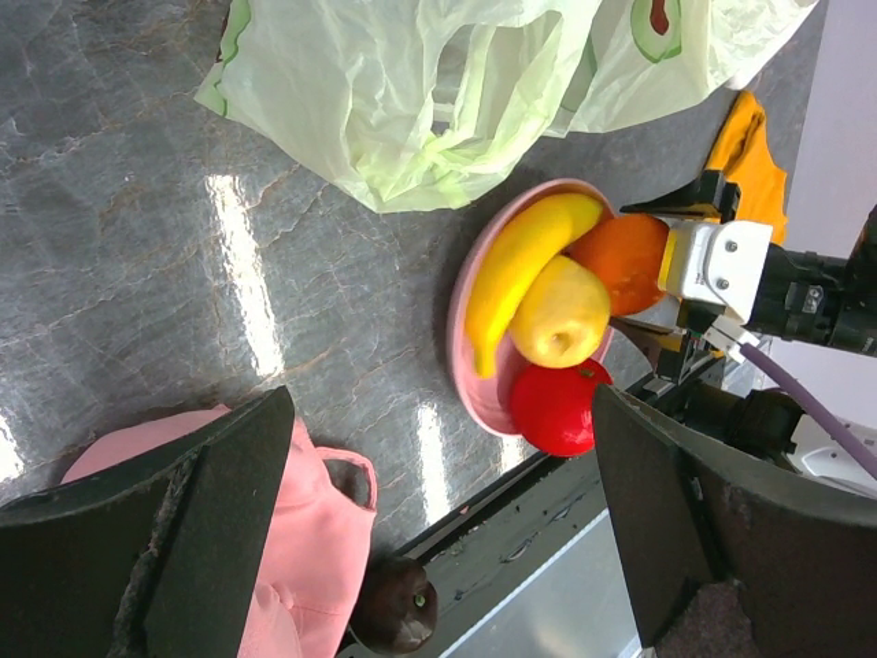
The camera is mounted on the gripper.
How wide should I open the fingers to get around the yellow fruit at (558,325)? Tell me briefly. About 6.2 centimeters, judging by the image.
Give me the depth of the pink plate. Answer in a sentence. That's 40.7 centimeters.
Estimate depth: the orange at (622,250). Tell me briefly. Depth: 39.4 centimeters.
